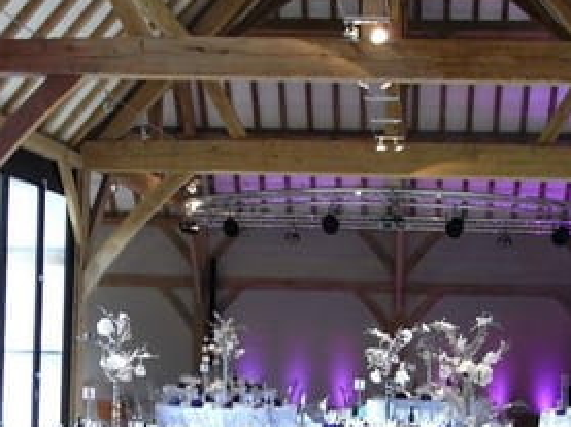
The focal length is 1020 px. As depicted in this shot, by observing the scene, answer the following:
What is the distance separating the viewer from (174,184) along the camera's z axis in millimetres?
13708

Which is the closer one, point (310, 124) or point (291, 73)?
point (291, 73)

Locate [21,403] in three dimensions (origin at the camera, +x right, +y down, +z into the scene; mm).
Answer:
(-3252, 2355, 12749)

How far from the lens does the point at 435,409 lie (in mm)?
15629

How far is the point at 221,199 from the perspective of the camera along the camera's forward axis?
1683cm

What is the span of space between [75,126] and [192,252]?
7.54 m

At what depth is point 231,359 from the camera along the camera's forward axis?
66.2 feet

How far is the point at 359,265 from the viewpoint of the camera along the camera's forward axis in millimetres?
20768

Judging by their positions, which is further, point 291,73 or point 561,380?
point 561,380

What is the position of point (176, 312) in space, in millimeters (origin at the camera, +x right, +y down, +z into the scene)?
(-2200, 2016, 20768)

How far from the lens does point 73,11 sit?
1048cm

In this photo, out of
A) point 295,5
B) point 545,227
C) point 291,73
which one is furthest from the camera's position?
point 545,227

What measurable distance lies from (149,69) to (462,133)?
916 cm

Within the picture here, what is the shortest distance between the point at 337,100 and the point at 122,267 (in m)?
6.34

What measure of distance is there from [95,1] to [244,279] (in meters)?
11.0

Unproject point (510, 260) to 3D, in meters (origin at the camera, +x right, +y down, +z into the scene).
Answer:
(4.56, 0.96, 20.37)

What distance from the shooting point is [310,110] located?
55.3 ft

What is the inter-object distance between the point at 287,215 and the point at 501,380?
5654 mm

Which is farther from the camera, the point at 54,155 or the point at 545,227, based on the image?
the point at 545,227

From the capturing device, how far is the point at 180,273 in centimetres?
2079

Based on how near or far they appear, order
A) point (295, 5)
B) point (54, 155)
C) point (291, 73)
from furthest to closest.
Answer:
point (295, 5) > point (54, 155) > point (291, 73)

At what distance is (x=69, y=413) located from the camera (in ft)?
44.9

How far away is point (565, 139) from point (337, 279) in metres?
5.90
